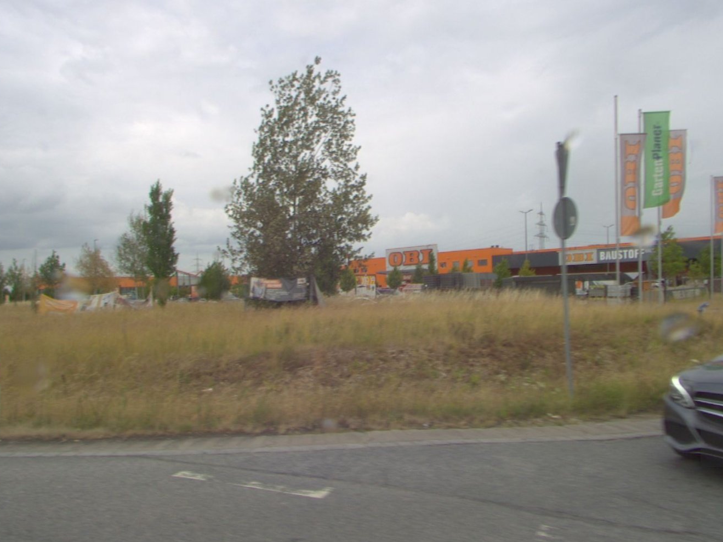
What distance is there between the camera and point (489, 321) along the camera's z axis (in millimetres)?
12649

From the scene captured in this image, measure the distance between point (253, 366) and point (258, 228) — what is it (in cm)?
1460

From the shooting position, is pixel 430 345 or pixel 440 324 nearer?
pixel 430 345

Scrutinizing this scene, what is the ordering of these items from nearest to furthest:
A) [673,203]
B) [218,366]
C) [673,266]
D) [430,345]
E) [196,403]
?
[196,403] → [218,366] → [430,345] → [673,203] → [673,266]

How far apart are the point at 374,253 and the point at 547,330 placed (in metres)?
12.9

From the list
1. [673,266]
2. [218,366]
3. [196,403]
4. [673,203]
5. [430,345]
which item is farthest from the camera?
[673,266]

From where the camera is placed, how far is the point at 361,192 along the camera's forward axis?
25124mm

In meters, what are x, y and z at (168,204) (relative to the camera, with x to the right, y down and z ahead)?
(-10.08, -3.30, 28.15)

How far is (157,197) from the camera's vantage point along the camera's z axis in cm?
2760

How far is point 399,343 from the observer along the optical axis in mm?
10950

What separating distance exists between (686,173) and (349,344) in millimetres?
24714

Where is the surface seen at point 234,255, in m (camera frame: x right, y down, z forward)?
(-5.58, -0.63, 23.70)

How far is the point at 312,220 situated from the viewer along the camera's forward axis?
24228 millimetres

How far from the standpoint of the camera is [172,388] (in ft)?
29.9

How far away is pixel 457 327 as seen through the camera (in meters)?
11.8

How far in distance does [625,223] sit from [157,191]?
22.5 m

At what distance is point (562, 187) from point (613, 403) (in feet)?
9.99

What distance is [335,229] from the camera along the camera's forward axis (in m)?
22.6

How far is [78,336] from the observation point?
11809 mm

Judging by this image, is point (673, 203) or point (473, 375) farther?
point (673, 203)

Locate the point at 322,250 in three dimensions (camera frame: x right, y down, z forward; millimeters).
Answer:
(-1727, -864, 23442)

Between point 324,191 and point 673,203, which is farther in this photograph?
point 673,203

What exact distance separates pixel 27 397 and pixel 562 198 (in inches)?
335
